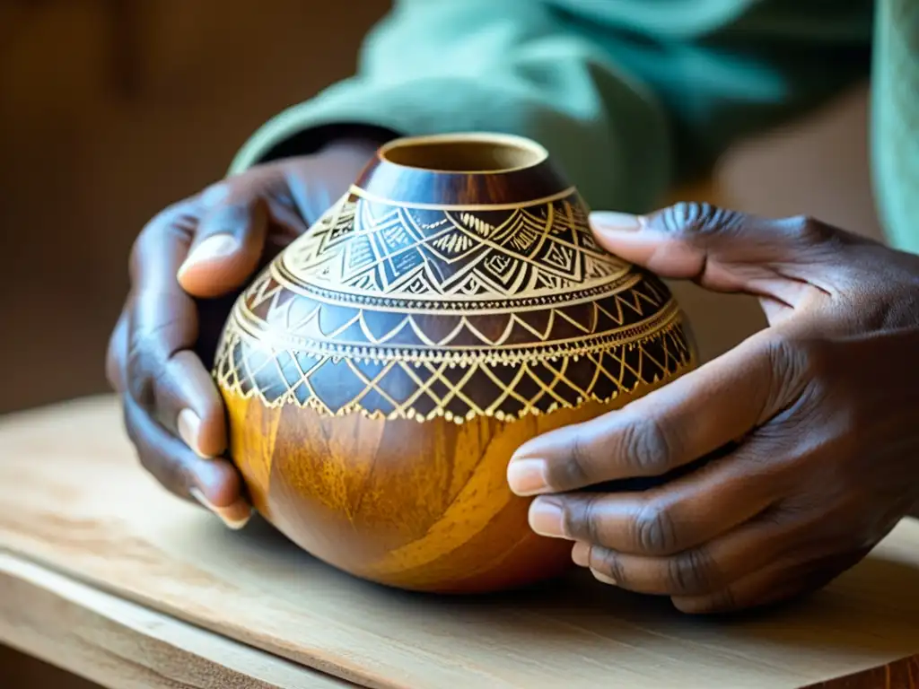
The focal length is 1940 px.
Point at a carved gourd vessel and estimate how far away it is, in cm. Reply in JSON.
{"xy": [434, 361], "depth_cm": 56.7}
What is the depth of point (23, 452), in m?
0.759
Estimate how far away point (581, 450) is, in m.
0.559
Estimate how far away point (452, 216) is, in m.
0.588
